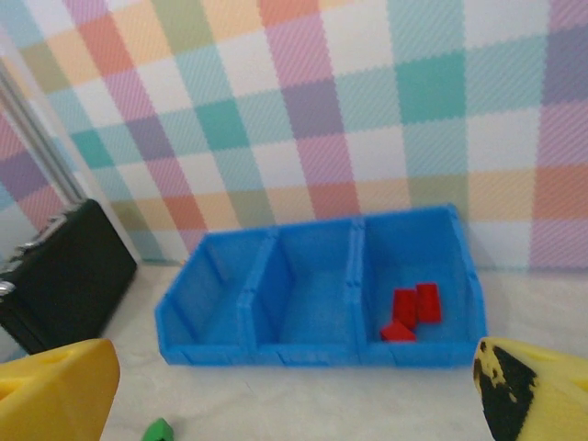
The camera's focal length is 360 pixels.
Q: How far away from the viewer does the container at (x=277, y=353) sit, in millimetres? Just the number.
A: 495
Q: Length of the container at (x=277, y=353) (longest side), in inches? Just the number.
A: 17.9
